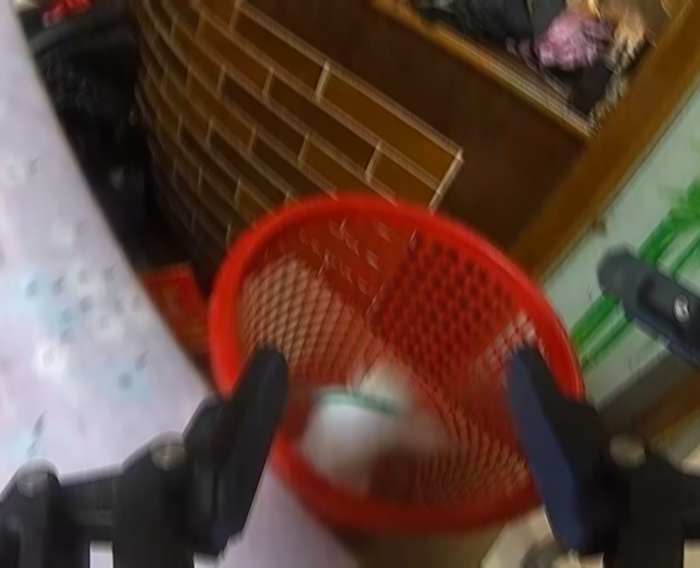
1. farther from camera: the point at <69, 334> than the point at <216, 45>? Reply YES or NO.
NO
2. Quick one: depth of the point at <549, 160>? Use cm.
about 46.4 cm
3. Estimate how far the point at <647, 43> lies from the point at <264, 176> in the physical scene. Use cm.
about 57.4 cm
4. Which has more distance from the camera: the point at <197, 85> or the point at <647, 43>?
the point at <197, 85>
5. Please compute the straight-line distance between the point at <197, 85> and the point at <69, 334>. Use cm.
about 68.1 cm
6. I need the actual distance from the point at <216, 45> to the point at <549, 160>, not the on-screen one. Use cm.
about 55.0 cm
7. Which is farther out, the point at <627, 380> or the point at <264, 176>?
the point at <264, 176>
